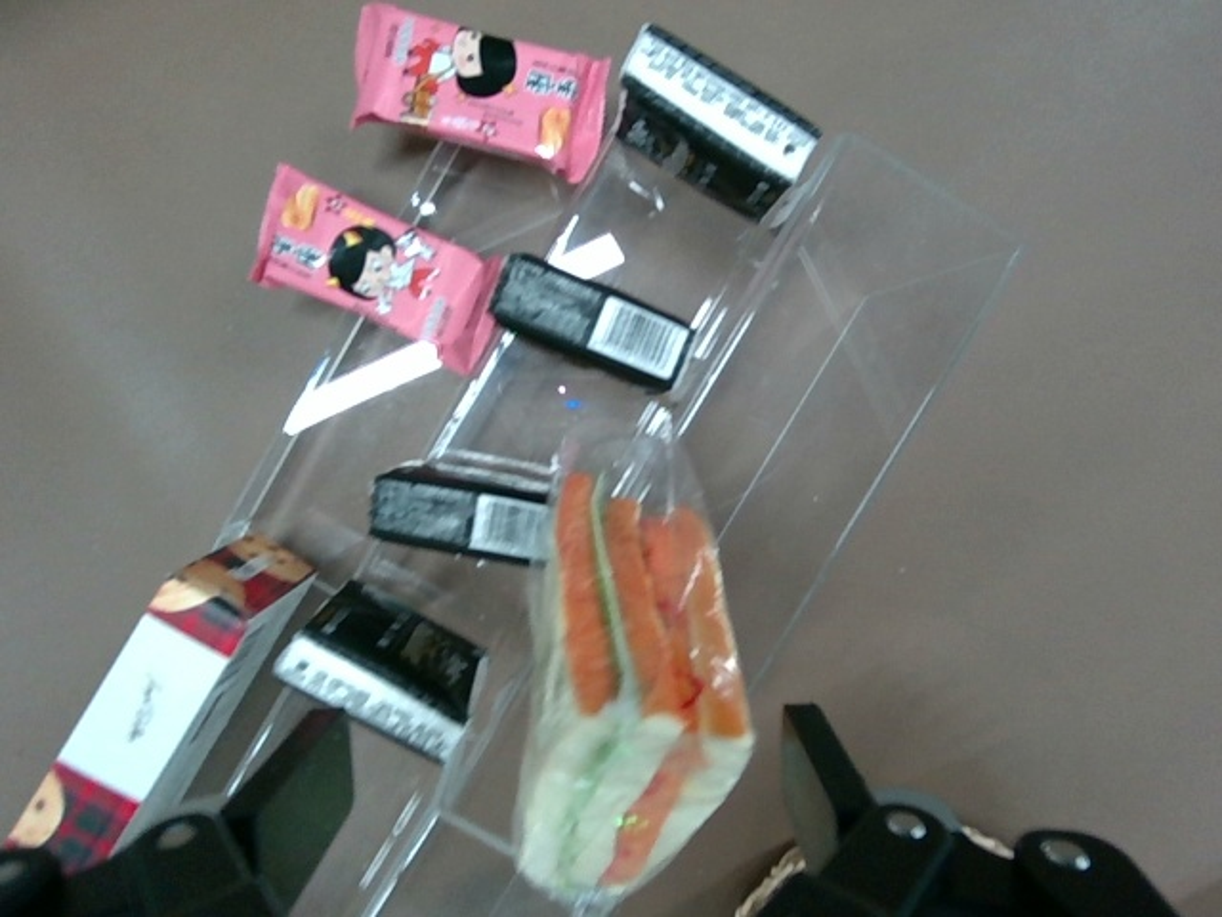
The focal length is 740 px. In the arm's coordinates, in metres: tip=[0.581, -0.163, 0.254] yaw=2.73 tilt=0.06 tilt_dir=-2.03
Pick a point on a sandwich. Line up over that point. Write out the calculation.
Sandwich: pixel (638, 677)
Spot straight below the gripper: (576, 690)
Offset right in the image ≈ 0.014 m
Offset up in the image ≈ 0.002 m
Image right, in the arm's axes = (cos(yaw), sin(yaw)) = (cos(2.73), sin(2.73)) = (-0.916, 0.400)
Image up, in the arm's axes = (-sin(yaw), cos(yaw)) = (-0.400, -0.916)
Move = offset right * image right + offset up * image up = 0.014 * (-0.916, 0.400) + 0.002 * (-0.400, -0.916) = (-0.014, 0.004) m
Goal = tip + move = (0.581, -0.163) + (-0.014, 0.004) = (0.567, -0.159) m
Distance to move = sqrt((-0.014)^2 + 0.004^2) = 0.015 m
Lined up to begin with (within 0.02 m)? 0.015 < 0.02, so yes
